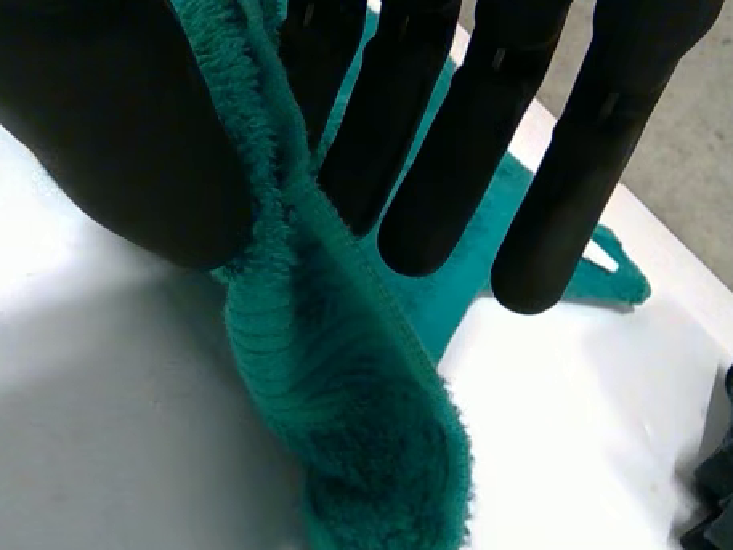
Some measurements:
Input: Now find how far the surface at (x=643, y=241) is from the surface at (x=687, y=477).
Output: 0.275 m.
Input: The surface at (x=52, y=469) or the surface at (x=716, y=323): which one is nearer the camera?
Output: The surface at (x=52, y=469).
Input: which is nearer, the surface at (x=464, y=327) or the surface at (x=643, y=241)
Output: The surface at (x=464, y=327).
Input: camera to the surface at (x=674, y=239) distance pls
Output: 0.594 m.
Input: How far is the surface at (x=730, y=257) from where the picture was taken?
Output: 0.592 m.
